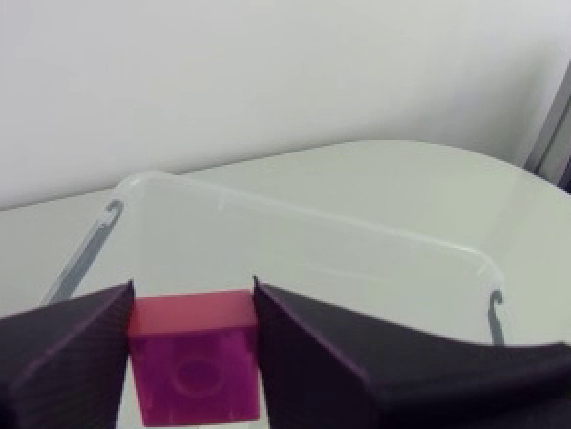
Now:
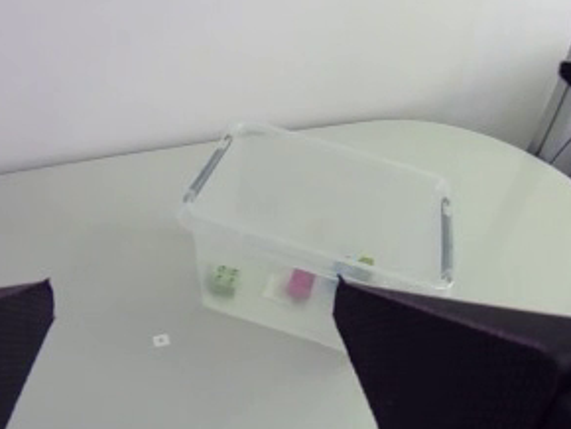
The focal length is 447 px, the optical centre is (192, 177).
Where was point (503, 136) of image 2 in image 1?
[493, 150]
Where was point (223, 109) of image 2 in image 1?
[133, 140]
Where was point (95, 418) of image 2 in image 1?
out of view
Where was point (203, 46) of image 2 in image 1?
[97, 50]
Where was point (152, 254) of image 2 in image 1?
hidden
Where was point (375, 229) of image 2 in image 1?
hidden
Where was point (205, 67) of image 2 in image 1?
[102, 82]
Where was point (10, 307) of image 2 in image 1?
on the gripper
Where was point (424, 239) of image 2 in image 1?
hidden
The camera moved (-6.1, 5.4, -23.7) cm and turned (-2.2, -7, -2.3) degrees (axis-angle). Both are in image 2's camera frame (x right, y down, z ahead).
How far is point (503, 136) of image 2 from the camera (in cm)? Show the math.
Same point in image 1: (493, 150)
Lens distortion: too large to triangulate
Depth ~ 117.9 cm
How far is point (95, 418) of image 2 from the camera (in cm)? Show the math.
Same point in image 1: out of view, so can't triangulate
Depth ~ 42.5 cm
